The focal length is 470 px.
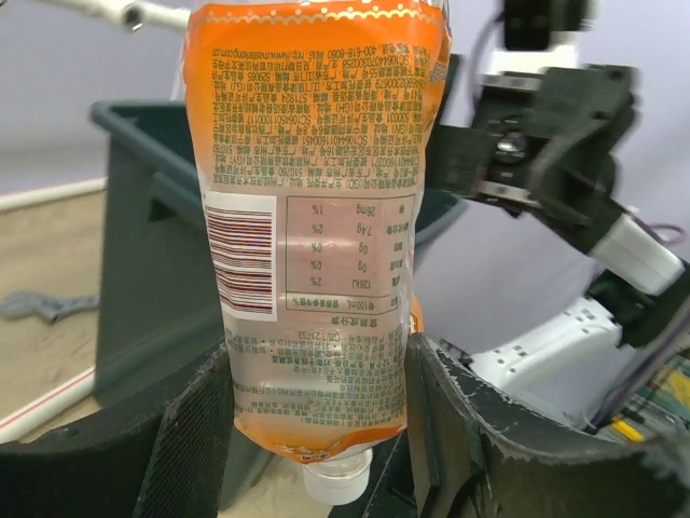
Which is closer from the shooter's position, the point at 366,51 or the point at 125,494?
the point at 125,494

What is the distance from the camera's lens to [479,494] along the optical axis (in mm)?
70

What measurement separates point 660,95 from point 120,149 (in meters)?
0.705

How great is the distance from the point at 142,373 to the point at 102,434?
0.435 meters

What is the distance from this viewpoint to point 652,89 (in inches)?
25.70

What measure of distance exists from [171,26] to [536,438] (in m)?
0.696

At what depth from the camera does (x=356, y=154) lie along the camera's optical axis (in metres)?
0.114

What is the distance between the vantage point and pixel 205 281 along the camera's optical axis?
37.3 cm

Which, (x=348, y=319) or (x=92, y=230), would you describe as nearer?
(x=348, y=319)

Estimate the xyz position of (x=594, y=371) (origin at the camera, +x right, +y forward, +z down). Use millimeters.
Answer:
(447, 819, 201)

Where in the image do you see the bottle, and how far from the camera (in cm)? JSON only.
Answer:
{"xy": [311, 216], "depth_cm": 12.0}

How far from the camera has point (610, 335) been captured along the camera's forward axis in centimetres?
58.2

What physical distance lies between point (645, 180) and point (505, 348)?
0.354 metres

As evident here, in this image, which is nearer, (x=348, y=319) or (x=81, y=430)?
(x=81, y=430)

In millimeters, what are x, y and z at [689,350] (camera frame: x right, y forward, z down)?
(551, 725, 145)

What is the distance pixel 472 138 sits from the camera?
313 mm

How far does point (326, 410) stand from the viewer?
5.25 inches

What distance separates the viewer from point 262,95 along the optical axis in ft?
0.374

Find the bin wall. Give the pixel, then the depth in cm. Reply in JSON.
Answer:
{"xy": [143, 248], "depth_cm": 39.6}
